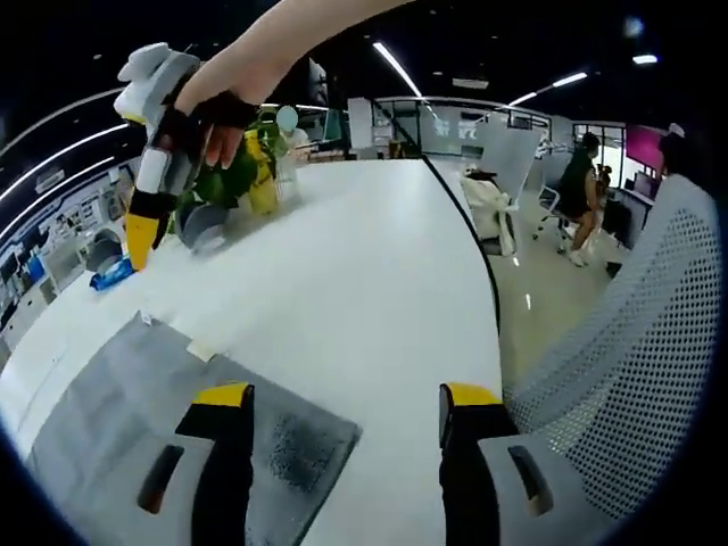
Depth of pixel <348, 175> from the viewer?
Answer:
Looks like 89.2 centimetres.
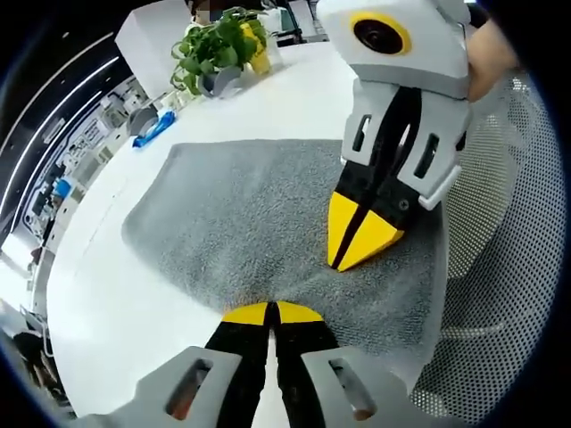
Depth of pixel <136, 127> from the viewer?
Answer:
Looks like 40.9 centimetres.
